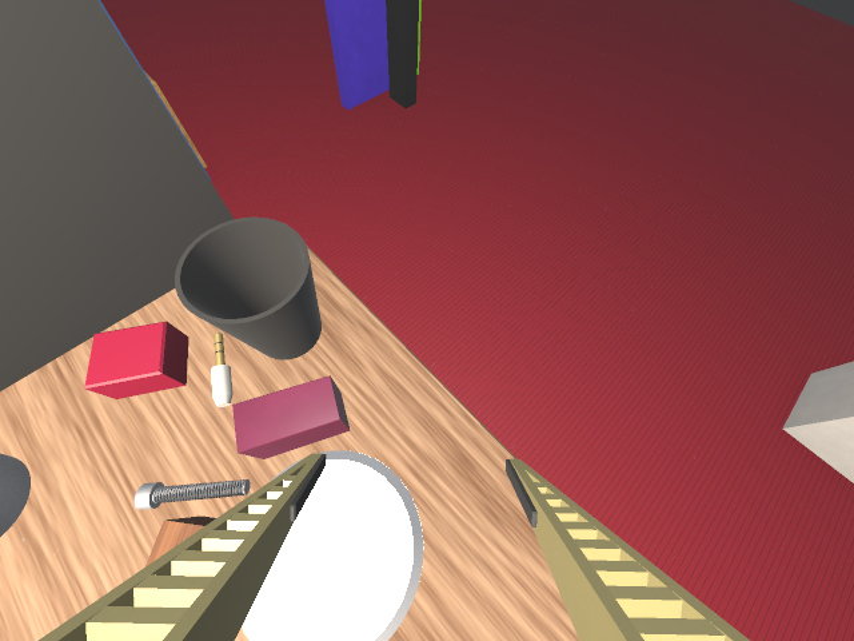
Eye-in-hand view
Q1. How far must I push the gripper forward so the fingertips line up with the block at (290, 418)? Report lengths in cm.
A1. 8.3 cm

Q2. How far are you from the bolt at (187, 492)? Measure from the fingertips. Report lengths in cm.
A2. 18.5 cm

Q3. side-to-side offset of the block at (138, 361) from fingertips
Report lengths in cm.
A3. left 19.3 cm

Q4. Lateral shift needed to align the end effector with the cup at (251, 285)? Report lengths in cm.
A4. left 12.8 cm

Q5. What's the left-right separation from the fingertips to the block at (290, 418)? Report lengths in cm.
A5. left 8.0 cm

